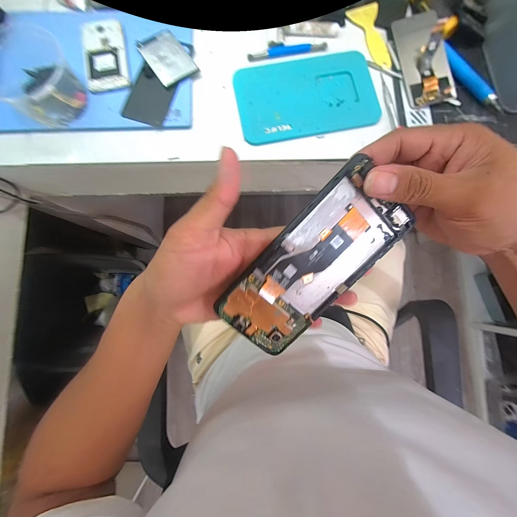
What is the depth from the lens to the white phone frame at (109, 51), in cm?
35.8
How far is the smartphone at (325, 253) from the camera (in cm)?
17.1
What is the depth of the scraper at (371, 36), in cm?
38.4
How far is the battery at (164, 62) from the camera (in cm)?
36.2
